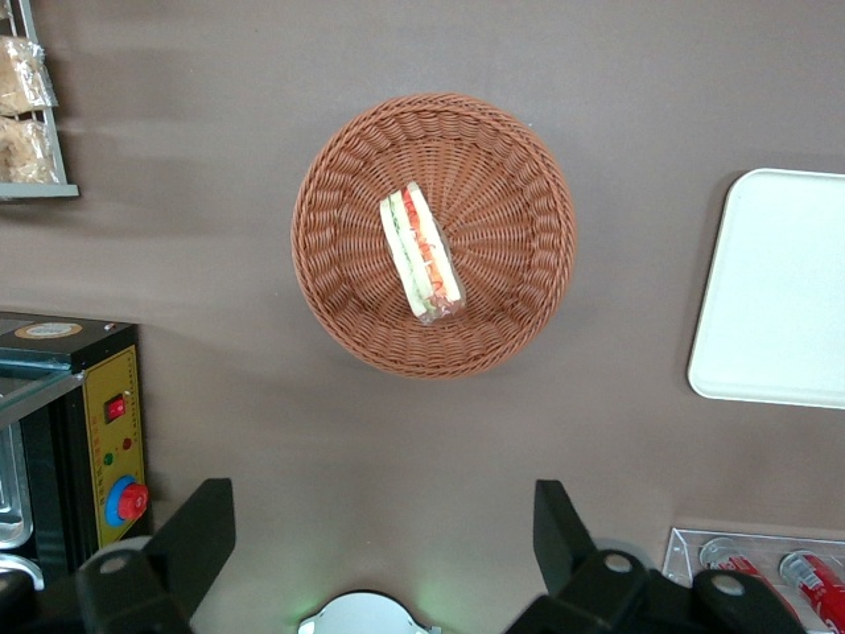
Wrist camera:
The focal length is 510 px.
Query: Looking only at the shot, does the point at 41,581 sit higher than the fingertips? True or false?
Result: False.
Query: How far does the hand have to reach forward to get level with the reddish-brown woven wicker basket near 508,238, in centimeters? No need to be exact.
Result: 42 cm.
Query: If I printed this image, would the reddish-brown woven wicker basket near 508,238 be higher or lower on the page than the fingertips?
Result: Higher.
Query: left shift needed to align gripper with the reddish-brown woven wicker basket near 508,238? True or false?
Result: False.
